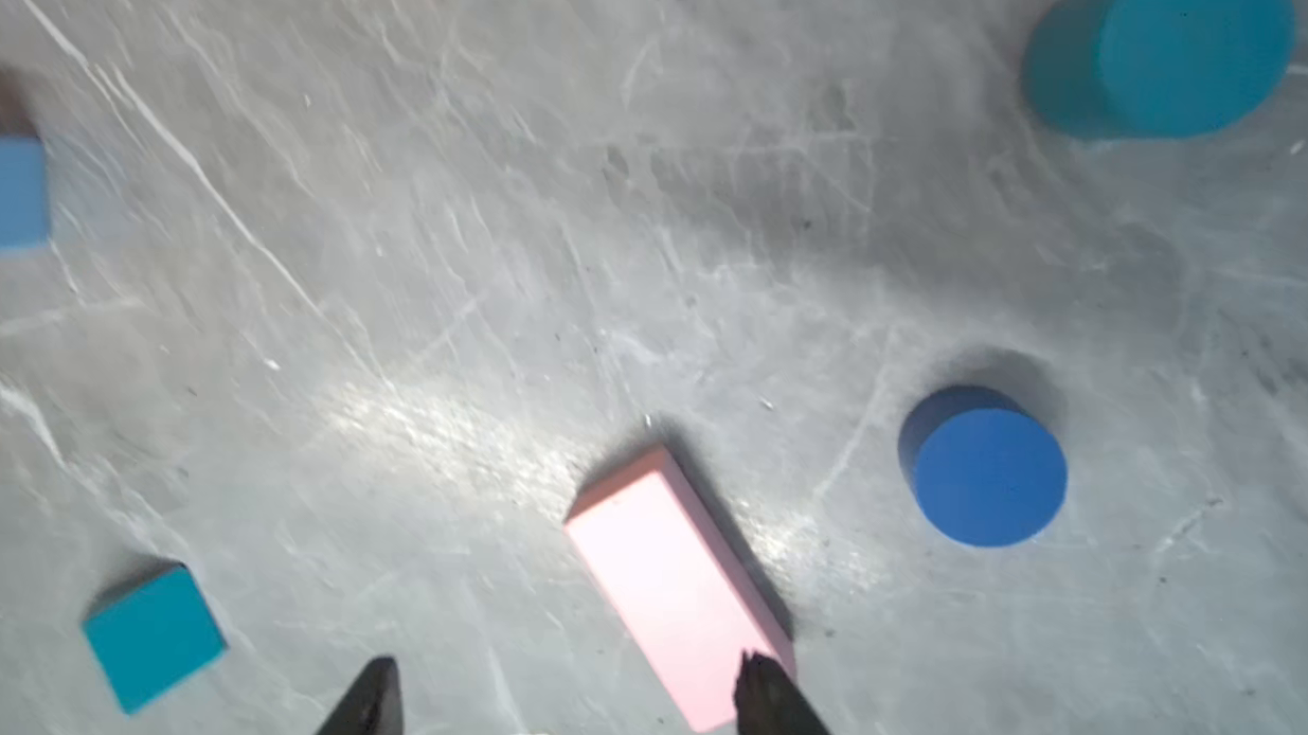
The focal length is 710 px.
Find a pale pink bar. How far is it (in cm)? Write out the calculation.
Position in the image: (683, 595)
Edges: (626, 626), (734, 556)
Size in pixels = √((734 − 626)² + (626 − 556)²) = 129 px
Real size ≈ 3.1 cm
Distance = focal length × real size / size in pixels = 710 × 3.1 / 129 = 17.1 cm
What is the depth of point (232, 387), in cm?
20.8
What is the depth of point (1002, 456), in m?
0.150
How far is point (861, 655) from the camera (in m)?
0.180
